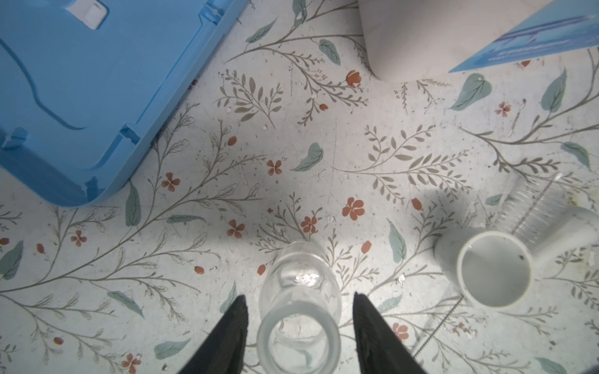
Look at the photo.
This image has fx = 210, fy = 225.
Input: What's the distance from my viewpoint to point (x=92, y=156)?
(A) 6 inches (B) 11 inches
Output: A
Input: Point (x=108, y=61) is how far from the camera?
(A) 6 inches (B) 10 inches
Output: A
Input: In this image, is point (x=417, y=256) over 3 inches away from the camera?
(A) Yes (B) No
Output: A
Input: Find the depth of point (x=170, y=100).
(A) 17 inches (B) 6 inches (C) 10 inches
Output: B
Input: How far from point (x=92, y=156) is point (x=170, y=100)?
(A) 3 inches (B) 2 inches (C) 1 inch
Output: A
